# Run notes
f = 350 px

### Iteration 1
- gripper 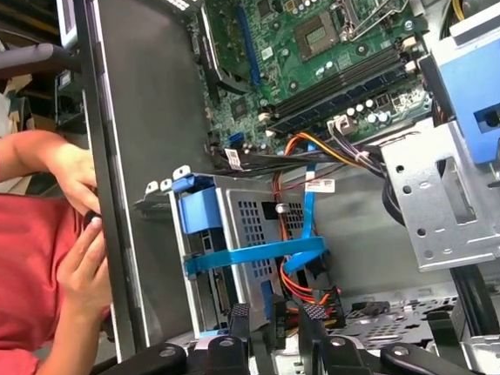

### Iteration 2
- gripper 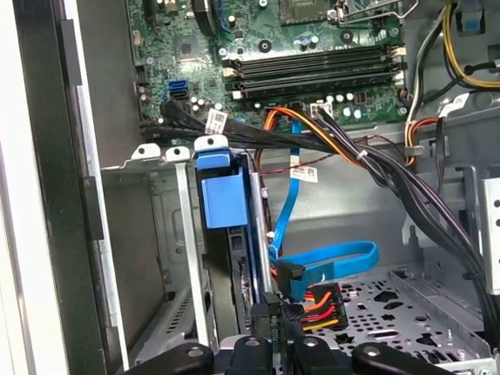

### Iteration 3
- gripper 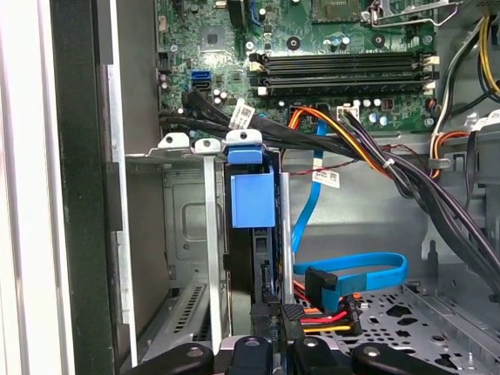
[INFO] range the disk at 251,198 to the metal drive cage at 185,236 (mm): 173
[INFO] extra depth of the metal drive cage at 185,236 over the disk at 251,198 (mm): 156
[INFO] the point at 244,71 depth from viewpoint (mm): 306
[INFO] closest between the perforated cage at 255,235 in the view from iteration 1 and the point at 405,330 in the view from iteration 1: point at 405,330 in the view from iteration 1
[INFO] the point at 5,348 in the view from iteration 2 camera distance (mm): 353
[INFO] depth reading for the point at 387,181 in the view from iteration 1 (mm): 218
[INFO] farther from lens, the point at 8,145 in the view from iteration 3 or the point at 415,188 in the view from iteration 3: point at 8,145 in the view from iteration 3
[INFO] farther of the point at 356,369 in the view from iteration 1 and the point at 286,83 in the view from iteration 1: point at 286,83 in the view from iteration 1
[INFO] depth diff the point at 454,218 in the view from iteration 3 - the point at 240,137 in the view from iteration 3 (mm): 59
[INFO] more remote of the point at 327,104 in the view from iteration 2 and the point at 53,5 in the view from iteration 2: point at 327,104 in the view from iteration 2
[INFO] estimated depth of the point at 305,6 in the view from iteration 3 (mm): 303
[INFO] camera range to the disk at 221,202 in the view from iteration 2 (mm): 181
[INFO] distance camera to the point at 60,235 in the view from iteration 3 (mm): 335
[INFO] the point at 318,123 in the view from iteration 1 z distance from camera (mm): 324
